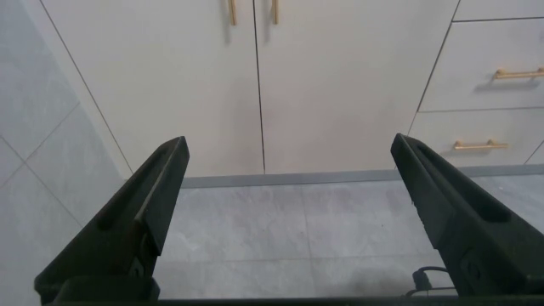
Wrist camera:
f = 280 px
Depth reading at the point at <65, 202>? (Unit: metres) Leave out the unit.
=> 0.619
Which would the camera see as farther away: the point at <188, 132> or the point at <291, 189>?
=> point at <291, 189>
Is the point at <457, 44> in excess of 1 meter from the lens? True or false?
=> False
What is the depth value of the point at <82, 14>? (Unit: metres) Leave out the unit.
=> 0.538
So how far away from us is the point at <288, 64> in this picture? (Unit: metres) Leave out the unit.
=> 0.621
